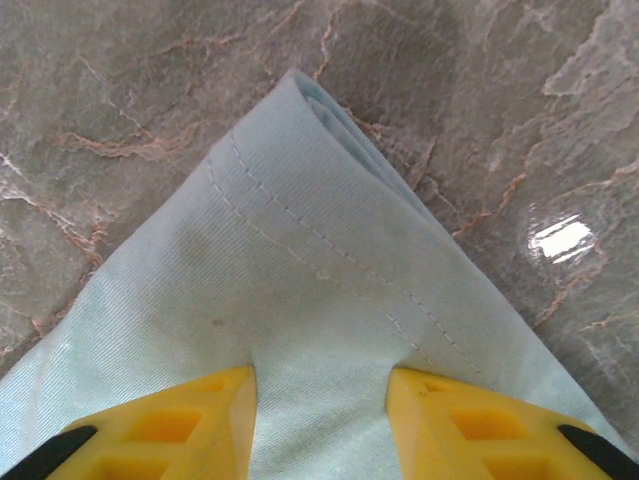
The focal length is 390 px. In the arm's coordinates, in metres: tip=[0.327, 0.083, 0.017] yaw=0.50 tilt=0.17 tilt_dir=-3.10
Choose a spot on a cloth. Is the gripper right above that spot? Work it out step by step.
Cloth: at (294, 260)
Going straight down, the gripper lands at: (325, 383)
Gap right in the picture ~ -0.005 m
Gap up in the picture ~ 0.034 m
Picture right, in the arm's axes = (cos(yaw), sin(yaw)) = (cos(0.50), sin(0.50)) = (0.878, 0.479)
Picture up, in the arm's axes = (-sin(yaw), cos(yaw)) = (-0.479, 0.878)
Move = gap right * picture right + gap up * picture up = -0.005 * (0.878, 0.479) + 0.034 * (-0.479, 0.878) = (-0.021, 0.027) m
Target = tip + move = (0.327, 0.083) + (-0.021, 0.027) = (0.306, 0.110) m
Distance to move = sqrt((-0.021)**2 + 0.027**2) = 0.034 m
Lined up (within 0.02 m)? 0.034 >= 0.02, so no
